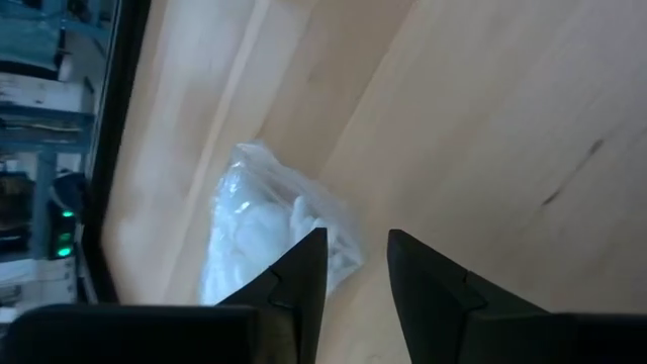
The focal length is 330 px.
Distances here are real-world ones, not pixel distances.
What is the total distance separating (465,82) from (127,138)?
32.0 centimetres

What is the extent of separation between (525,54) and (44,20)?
3.321 m

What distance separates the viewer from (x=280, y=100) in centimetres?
16.7

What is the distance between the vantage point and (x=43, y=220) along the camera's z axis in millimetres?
2797

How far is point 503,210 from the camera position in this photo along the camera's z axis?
0.100m

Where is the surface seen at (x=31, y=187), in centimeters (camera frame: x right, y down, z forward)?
(-252.6, 2.0, 277.5)

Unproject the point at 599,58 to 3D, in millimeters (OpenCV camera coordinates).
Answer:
(71, -33, 84)

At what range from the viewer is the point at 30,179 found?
2772mm

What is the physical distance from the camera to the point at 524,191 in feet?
0.317

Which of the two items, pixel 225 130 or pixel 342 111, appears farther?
pixel 225 130

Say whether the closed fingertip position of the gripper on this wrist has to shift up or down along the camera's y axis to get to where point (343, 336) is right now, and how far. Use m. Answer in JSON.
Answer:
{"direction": "down", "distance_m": 0.047}

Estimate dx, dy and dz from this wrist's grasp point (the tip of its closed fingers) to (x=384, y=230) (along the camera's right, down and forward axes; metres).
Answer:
(0.013, -0.002, 0.019)

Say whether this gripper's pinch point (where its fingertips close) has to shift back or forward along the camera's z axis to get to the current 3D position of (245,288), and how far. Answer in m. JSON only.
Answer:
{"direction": "back", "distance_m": 0.044}

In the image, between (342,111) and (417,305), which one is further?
(342,111)

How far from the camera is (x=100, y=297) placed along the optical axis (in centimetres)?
34.3

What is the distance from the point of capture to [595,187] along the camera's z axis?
85 millimetres

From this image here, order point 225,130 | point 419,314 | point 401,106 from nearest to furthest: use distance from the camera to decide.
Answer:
point 419,314 < point 401,106 < point 225,130

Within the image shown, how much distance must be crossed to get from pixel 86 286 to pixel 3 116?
341.6cm

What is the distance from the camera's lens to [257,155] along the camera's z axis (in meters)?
0.171

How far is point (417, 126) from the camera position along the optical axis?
0.118m

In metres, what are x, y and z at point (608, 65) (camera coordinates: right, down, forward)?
(0.073, -0.031, 0.083)

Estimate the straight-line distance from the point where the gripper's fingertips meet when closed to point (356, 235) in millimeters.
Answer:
28

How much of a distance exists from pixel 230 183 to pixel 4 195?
3.610m

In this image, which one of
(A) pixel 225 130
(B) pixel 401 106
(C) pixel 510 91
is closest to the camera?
(C) pixel 510 91

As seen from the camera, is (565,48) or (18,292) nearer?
(565,48)

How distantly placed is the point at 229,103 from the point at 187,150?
61 mm

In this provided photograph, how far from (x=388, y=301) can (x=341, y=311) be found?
2.6 centimetres
